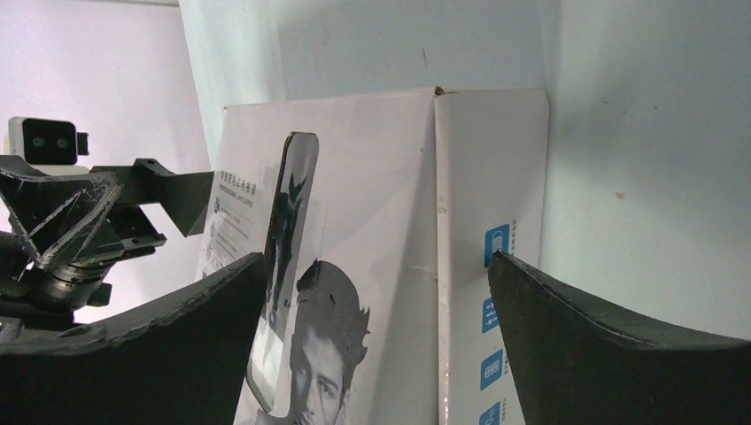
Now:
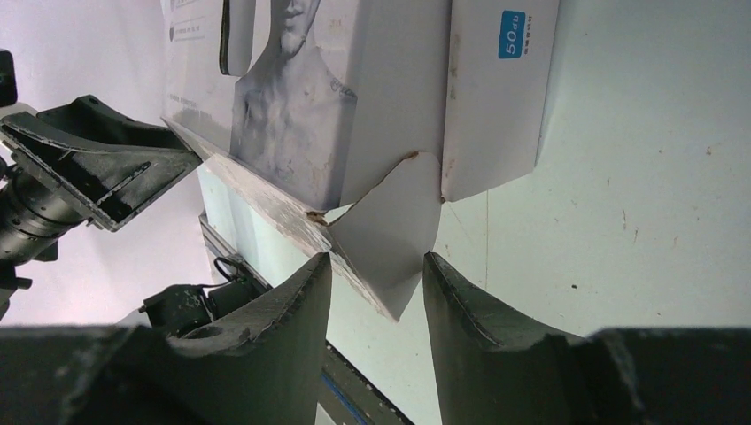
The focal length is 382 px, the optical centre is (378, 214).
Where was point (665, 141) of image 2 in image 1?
out of view
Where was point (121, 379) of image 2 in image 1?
on the gripper
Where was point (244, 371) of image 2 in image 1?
on the gripper
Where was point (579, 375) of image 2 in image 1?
on the gripper
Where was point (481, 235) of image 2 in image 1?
out of view
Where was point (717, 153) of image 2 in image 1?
out of view
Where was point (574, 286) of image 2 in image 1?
out of view
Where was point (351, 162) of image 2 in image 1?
out of view
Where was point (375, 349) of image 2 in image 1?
out of view
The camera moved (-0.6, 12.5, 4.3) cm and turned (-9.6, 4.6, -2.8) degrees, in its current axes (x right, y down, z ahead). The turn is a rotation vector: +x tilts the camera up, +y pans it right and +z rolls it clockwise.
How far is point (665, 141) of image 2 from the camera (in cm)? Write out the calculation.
Match in image 1: out of view, so can't triangulate
Depth ≈ 13.5 cm
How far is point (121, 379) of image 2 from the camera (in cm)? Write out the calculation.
Match in image 1: it moves with the camera, so can't triangulate
Depth ≈ 3.2 cm
